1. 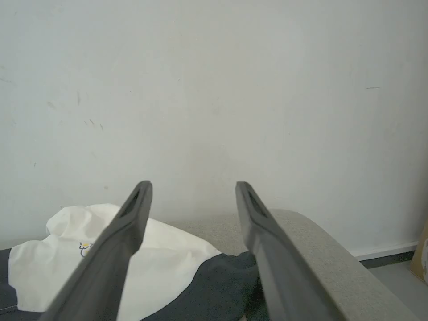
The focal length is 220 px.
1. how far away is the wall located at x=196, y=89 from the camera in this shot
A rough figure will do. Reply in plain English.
The wall located at x=196, y=89 is at a depth of 19 inches.
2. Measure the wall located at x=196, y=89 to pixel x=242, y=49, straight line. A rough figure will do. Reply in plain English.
The distance from the wall located at x=196, y=89 to pixel x=242, y=49 is 5 inches.
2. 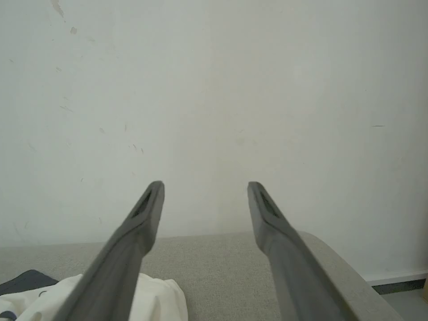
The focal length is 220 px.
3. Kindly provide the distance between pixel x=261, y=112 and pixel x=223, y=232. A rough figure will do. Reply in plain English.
The distance of pixel x=261, y=112 from pixel x=223, y=232 is about 14 inches.
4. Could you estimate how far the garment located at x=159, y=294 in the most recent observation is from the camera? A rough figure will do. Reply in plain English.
The garment located at x=159, y=294 in the most recent observation sits 10 inches from the camera.
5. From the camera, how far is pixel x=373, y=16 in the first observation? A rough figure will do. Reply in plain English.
The z-distance from the camera to pixel x=373, y=16 in the first observation is 19 inches.
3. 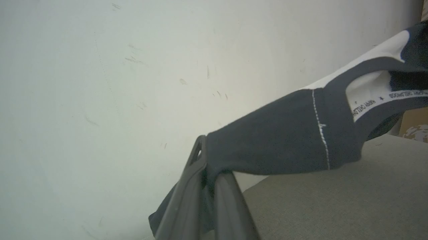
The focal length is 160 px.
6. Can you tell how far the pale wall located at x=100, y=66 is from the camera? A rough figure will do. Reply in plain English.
The picture puts the pale wall located at x=100, y=66 at a depth of 12 inches.
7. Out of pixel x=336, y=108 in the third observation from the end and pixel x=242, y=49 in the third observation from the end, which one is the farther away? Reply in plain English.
Checking pixel x=336, y=108 in the third observation from the end against pixel x=242, y=49 in the third observation from the end, the farther from the camera turns out to be pixel x=336, y=108 in the third observation from the end.
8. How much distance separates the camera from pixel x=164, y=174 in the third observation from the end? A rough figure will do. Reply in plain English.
The distance between the lens and pixel x=164, y=174 in the third observation from the end is 21 inches.
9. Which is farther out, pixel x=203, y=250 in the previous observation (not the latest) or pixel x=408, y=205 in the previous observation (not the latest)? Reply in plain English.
Between pixel x=203, y=250 in the previous observation (not the latest) and pixel x=408, y=205 in the previous observation (not the latest), the one lying at greater depth is pixel x=408, y=205 in the previous observation (not the latest).
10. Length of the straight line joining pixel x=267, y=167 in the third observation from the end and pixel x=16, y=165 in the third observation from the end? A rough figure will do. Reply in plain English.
Going straight from pixel x=267, y=167 in the third observation from the end to pixel x=16, y=165 in the third observation from the end covers 24 inches.
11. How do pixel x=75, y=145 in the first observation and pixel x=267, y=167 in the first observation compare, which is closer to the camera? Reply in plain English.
Between pixel x=75, y=145 in the first observation and pixel x=267, y=167 in the first observation, the one more in the foreground is pixel x=75, y=145 in the first observation.
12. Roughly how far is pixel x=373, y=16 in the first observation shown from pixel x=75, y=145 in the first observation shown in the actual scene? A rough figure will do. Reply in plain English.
Measured in 3D, the distance from pixel x=373, y=16 in the first observation shown to pixel x=75, y=145 in the first observation shown is 28 inches.
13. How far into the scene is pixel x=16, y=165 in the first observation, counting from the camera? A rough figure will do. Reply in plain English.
The picture puts pixel x=16, y=165 in the first observation at a depth of 19 inches.
